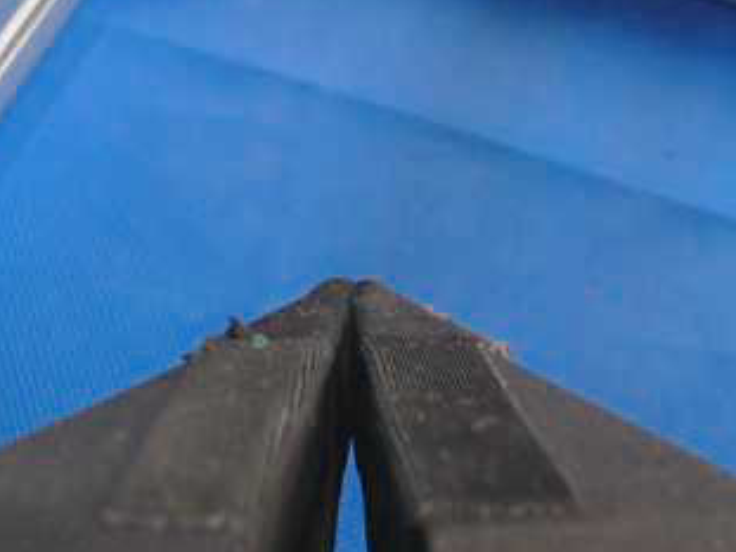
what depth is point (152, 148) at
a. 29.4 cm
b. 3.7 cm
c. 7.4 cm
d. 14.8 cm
a
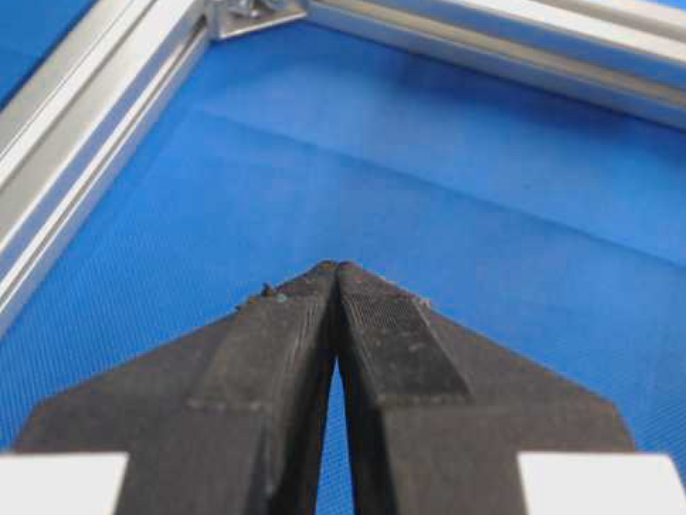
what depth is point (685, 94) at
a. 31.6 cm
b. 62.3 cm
a
